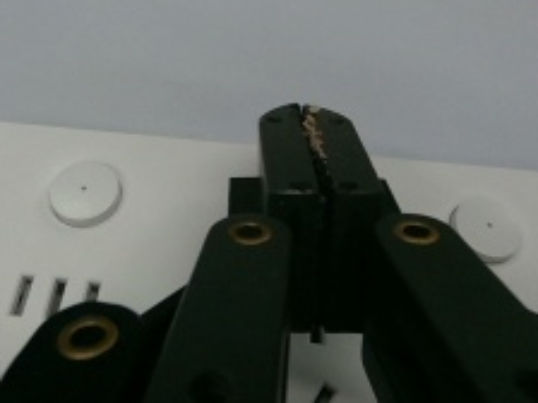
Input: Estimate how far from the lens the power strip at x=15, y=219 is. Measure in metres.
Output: The depth is 0.106 metres.
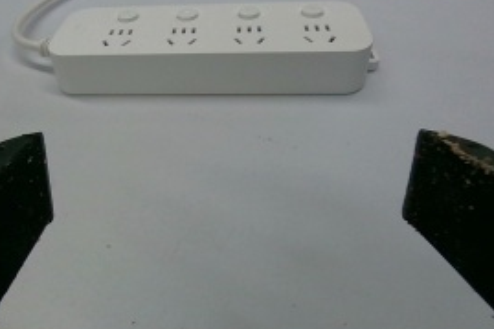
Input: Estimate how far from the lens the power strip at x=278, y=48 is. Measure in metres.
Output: The depth is 0.236 metres.
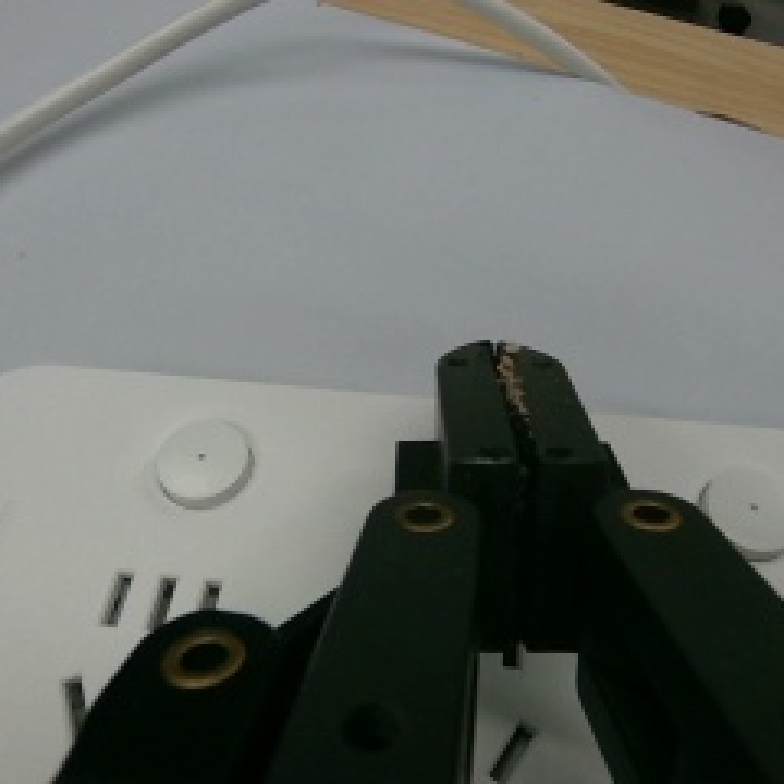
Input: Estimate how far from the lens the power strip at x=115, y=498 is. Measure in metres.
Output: The depth is 0.108 metres.
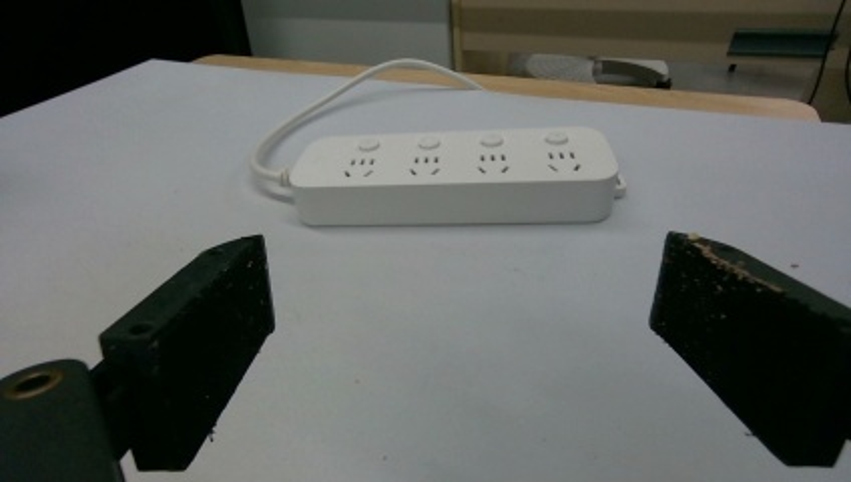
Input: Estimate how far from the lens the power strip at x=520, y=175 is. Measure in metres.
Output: The depth is 0.257 metres.
